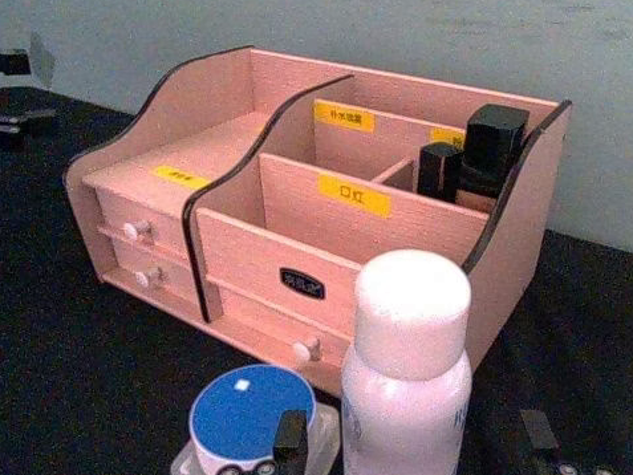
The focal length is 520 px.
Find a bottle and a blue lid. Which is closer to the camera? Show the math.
Bottle: pixel (408, 370), depth ≈ 15.3 cm
Blue lid: pixel (236, 413), depth ≈ 22.5 cm
Depths: 15.3 < 22.5
Answer: bottle
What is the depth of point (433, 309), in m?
0.146
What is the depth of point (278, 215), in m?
0.353
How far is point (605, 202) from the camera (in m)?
0.450
